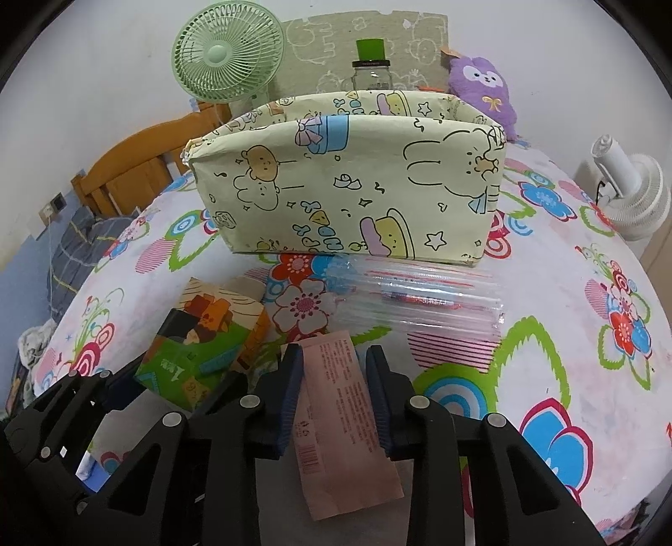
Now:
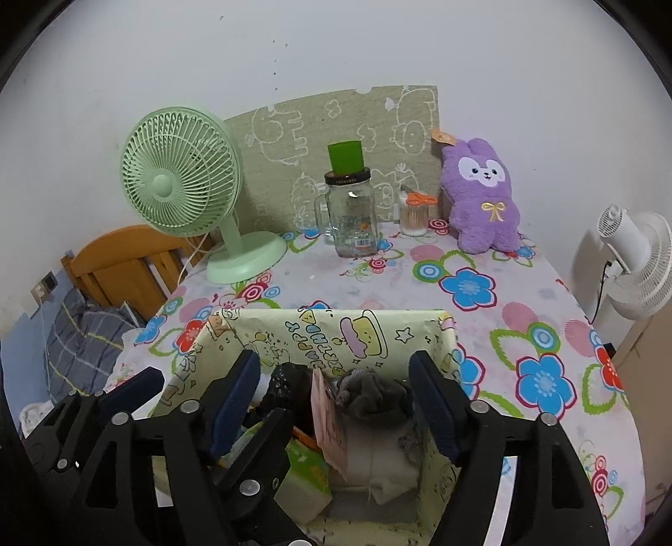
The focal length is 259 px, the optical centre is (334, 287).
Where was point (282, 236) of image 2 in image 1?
hidden
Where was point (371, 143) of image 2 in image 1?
[390, 51]
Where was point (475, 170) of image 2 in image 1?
[477, 74]
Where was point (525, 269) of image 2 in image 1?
[522, 151]
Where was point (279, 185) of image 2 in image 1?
[307, 80]
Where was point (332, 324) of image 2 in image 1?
[371, 97]
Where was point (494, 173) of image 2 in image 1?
[493, 79]
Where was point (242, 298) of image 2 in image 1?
hidden
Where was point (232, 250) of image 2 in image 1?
hidden
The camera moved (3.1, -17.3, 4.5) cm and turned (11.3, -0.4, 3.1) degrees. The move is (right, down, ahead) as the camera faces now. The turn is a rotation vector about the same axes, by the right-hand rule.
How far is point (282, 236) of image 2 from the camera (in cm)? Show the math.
In image 1: hidden, so can't triangulate
Estimated depth ≈ 54.7 cm
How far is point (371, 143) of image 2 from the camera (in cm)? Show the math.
In image 1: (390, 51)
Lens distortion: too large to triangulate
Estimated depth ≈ 43.7 cm
